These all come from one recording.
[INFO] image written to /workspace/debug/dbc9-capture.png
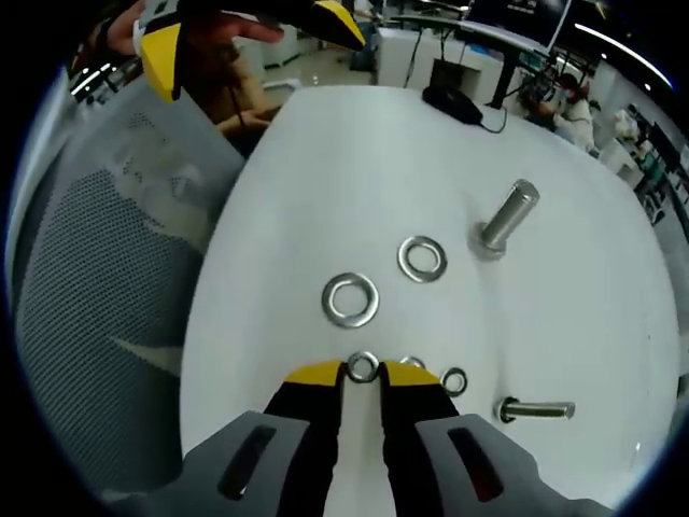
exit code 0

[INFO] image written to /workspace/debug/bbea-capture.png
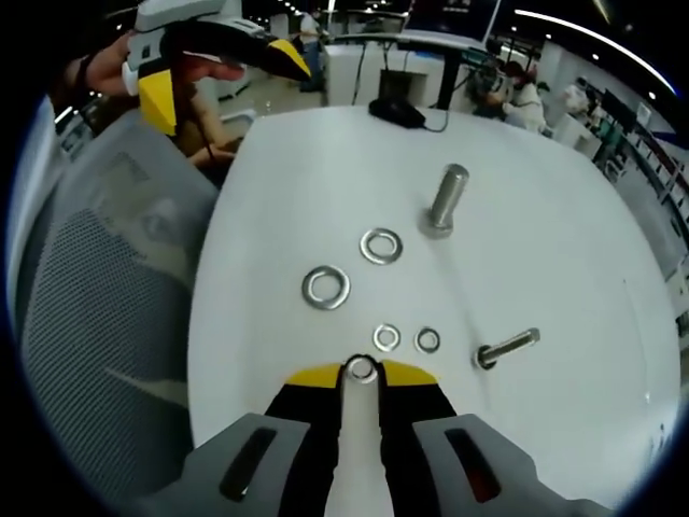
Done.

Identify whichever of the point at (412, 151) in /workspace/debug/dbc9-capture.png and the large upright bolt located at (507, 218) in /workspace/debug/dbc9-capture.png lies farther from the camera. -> The more distant is the point at (412, 151) in /workspace/debug/dbc9-capture.png.
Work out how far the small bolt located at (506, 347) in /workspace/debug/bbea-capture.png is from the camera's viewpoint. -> Depth: 0.11 m.
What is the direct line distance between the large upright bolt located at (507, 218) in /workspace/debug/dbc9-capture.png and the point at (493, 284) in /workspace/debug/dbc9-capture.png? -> Just about 0.05 m.
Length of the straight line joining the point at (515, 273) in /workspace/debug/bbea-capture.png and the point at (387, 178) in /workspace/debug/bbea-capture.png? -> Around 0.17 m, point to point.
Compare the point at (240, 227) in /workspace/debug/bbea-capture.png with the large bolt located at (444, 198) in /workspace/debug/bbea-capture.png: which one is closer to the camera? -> The closer one is the large bolt located at (444, 198) in /workspace/debug/bbea-capture.png.
